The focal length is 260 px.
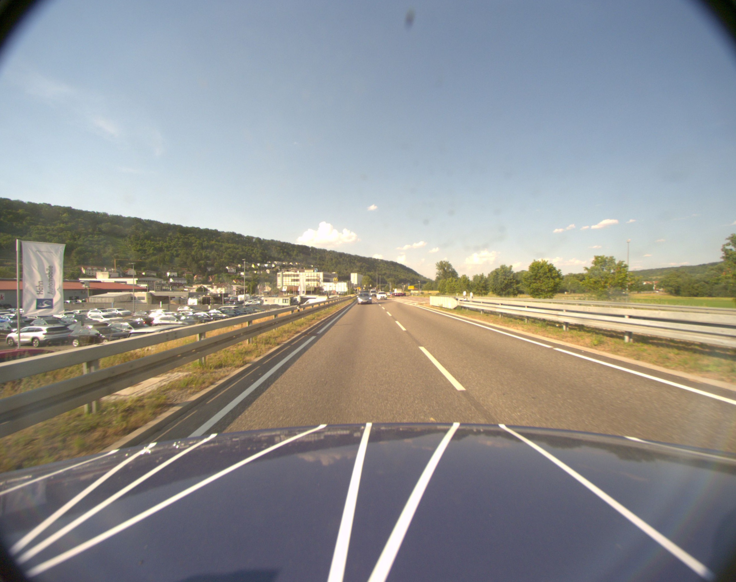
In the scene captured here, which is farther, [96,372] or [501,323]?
[501,323]

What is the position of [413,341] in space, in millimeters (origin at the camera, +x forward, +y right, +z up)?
(9294, 1599, -1712)

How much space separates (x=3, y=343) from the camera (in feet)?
76.4

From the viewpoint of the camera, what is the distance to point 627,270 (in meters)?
35.4

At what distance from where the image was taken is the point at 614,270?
3696 centimetres

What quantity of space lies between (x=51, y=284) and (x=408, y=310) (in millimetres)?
23020

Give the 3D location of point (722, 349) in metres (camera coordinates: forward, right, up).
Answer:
(4.42, 6.04, -0.94)

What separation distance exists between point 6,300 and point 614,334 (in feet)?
377

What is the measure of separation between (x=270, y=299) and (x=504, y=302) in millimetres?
55868

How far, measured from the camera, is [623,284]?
34.6 m

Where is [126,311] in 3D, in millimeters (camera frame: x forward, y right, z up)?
(46915, -44031, -3202)

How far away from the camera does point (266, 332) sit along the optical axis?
7.48 meters

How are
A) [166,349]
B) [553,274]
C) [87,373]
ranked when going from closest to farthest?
[87,373], [166,349], [553,274]

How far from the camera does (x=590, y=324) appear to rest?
777 centimetres

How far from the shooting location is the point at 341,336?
9737 millimetres

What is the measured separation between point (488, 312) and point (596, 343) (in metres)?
5.22

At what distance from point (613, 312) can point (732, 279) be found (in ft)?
37.1

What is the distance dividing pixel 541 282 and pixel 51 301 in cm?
6445

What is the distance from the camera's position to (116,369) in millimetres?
3238

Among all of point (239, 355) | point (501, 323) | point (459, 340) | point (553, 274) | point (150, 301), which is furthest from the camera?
point (150, 301)

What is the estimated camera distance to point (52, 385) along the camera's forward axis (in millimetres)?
2595

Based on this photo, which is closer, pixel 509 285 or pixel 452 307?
pixel 452 307

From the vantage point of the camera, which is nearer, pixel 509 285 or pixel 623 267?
pixel 623 267
